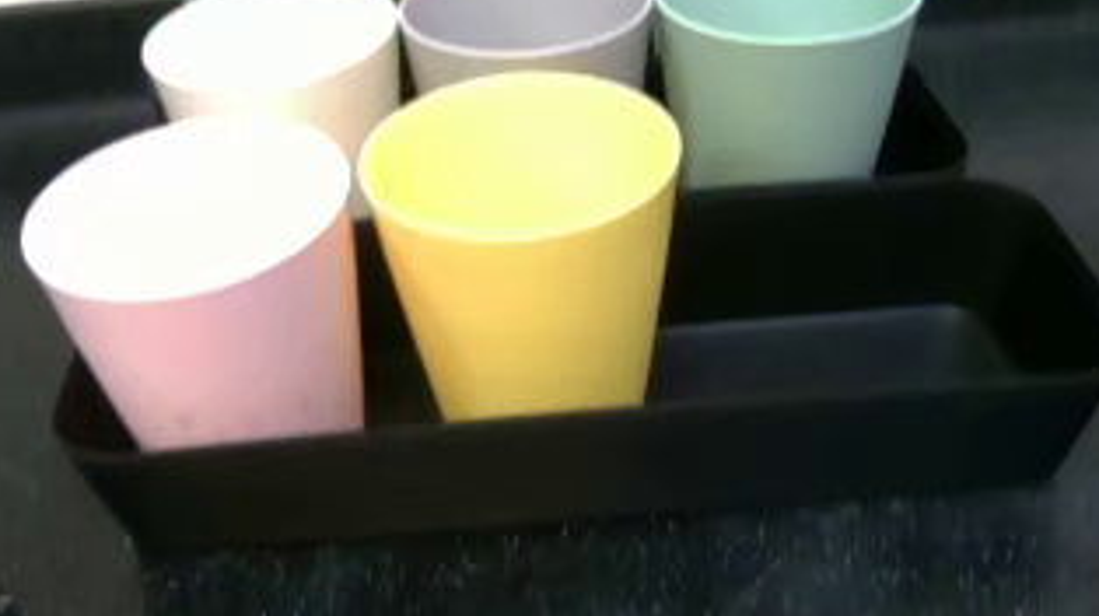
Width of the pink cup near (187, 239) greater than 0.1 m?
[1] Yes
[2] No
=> [2] No
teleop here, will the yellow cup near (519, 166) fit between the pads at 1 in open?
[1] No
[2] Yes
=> [1] No
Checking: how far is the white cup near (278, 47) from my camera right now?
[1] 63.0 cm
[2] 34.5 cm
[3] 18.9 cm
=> [2] 34.5 cm
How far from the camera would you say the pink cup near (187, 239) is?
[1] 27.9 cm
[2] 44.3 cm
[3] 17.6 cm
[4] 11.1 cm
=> [1] 27.9 cm
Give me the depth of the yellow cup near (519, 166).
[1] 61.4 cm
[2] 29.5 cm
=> [2] 29.5 cm
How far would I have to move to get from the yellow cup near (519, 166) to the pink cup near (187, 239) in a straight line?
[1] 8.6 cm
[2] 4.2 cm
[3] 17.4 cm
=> [1] 8.6 cm
